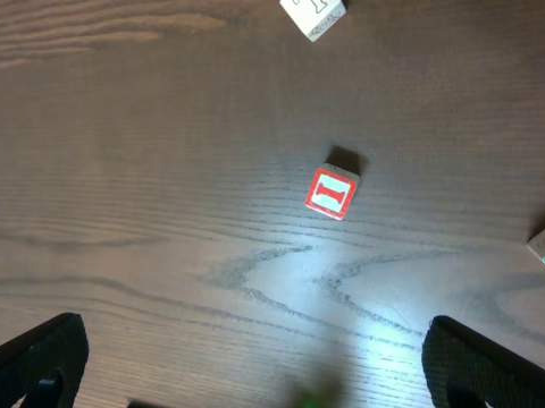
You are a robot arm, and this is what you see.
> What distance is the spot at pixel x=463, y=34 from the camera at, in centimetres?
24.5
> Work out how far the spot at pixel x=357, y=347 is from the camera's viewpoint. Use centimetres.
31.7
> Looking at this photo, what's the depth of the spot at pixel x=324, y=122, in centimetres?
28.3
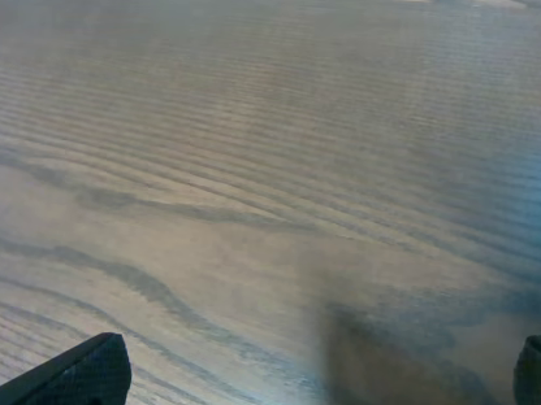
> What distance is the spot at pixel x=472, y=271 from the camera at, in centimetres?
18.4
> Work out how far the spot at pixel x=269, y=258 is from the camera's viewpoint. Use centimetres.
21.8
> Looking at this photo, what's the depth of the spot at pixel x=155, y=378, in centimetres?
20.7
